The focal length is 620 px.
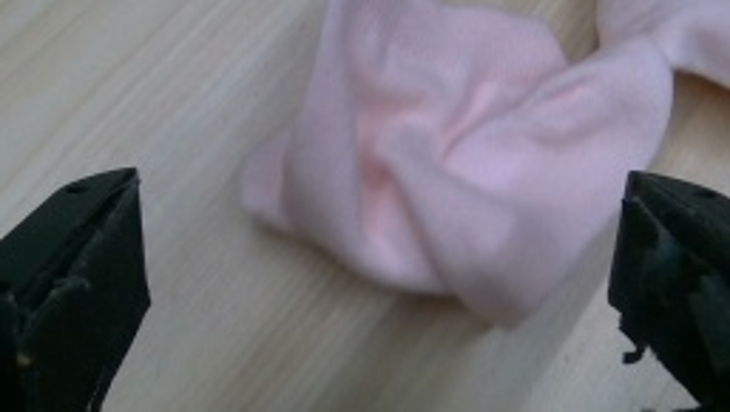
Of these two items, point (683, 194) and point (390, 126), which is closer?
point (683, 194)

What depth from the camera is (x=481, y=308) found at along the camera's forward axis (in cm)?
13.5

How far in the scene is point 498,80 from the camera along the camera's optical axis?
145mm

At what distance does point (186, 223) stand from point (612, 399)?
0.105 m

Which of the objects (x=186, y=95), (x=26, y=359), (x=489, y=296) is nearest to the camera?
(x=26, y=359)

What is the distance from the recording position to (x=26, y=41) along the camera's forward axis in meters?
0.156

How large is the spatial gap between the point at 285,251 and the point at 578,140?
0.070m

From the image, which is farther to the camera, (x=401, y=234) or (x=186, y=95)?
(x=186, y=95)

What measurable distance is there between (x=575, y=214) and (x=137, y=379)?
0.101m

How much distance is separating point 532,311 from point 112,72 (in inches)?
4.65

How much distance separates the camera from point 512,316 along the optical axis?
0.445 feet

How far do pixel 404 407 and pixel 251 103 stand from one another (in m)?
0.082

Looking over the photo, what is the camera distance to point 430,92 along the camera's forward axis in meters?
0.139

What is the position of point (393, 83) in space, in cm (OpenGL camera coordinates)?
(0.6, 2.8, -14.1)

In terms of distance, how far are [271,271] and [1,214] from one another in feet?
0.219

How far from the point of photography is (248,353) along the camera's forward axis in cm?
13.8

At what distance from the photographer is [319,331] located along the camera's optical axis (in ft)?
0.463

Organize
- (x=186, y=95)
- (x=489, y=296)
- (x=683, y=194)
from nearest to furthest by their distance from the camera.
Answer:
(x=683, y=194) < (x=489, y=296) < (x=186, y=95)

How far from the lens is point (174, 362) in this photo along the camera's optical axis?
13.6 centimetres

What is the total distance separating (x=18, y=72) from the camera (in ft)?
0.502

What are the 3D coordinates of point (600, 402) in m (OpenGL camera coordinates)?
(0.052, -0.043, -0.142)

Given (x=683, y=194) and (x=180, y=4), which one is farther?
(x=180, y=4)

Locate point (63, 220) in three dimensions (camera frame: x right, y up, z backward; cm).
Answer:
(-3.9, -0.2, -7.7)
